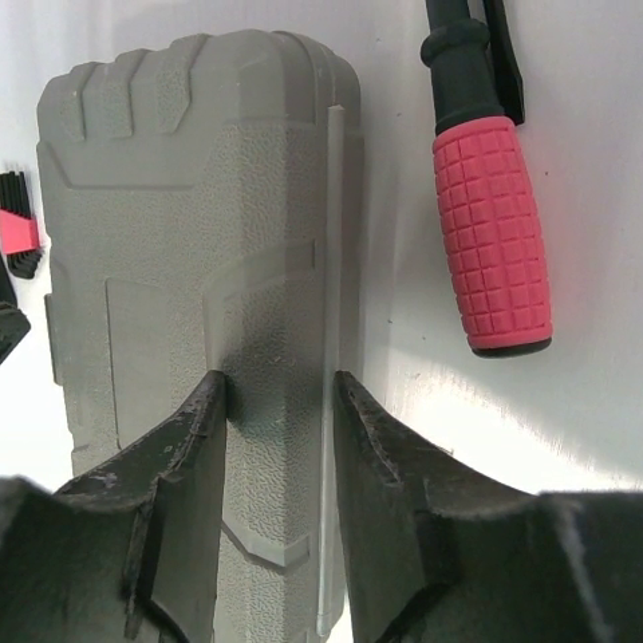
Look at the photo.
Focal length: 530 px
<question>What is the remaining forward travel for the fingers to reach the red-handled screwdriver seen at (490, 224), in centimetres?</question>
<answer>1.2 centimetres</answer>
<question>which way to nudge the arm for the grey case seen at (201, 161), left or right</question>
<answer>left</answer>
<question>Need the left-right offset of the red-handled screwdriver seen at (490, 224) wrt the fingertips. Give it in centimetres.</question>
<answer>4.8 centimetres to the right</answer>
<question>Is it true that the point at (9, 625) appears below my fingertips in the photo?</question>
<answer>yes</answer>
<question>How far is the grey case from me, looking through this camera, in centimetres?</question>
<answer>13.5 centimetres</answer>
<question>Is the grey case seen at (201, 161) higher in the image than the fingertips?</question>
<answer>yes</answer>
